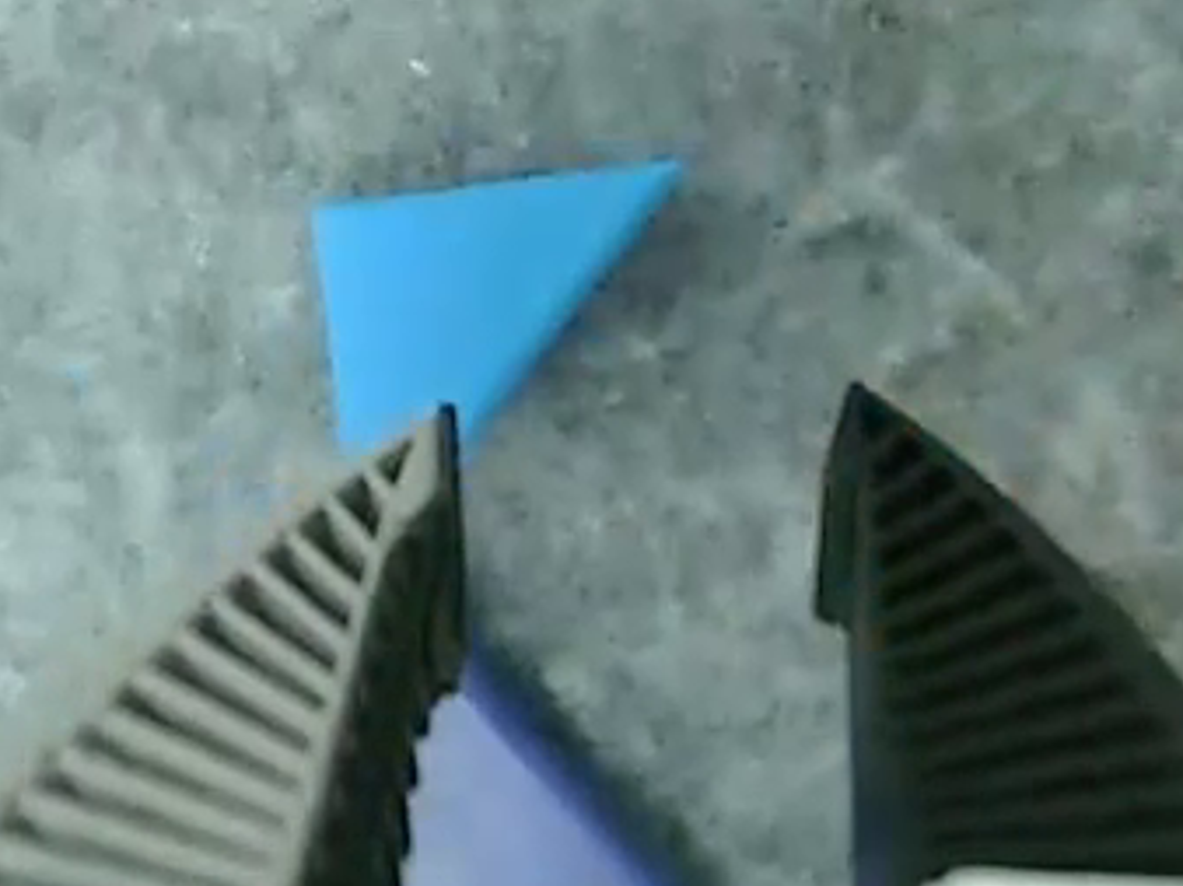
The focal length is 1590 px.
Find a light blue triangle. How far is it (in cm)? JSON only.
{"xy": [470, 288], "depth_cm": 14.0}
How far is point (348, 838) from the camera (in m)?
0.091
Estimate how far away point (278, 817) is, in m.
0.085
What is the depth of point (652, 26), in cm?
14.9
